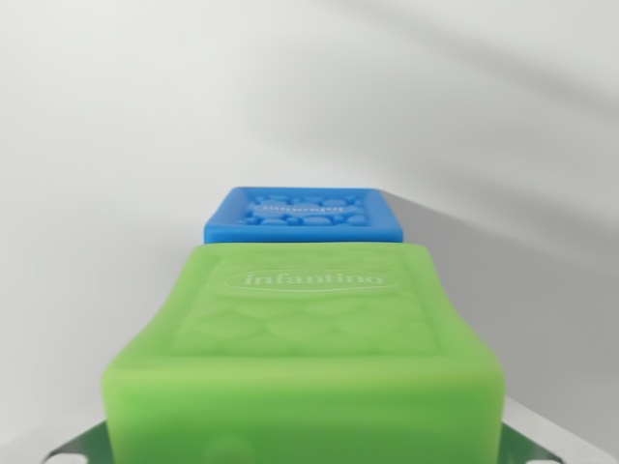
Operator: Which is closer to where the photo was taken from, pixel <432, 138> or pixel <445, 393>?
Robot: pixel <445, 393>
Operator: what depth is pixel <130, 208> at
Report lengths in cm.
Robot: roughly 17.6 centimetres
Operator: What is the depth value of pixel <266, 128>, in cm?
Robot: roughly 16.9 centimetres
Operator: If I'm looking through this camera, how far away is pixel <235, 84>, in cm?
Robot: roughly 16.5 centimetres
Operator: i need the depth for pixel <281, 111>
Report lengths in cm.
Robot: roughly 16.7 centimetres
Operator: Need depth of pixel <127, 295> from the camera. Report lengths in cm.
Robot: roughly 18.6 centimetres
Operator: Can you measure pixel <445, 393> to pixel <281, 111>, in cm?
Robot: roughly 11.9 centimetres
Operator: Length of the straight line joining pixel <432, 138> and pixel <130, 208>, in cm?
Robot: roughly 11.0 centimetres
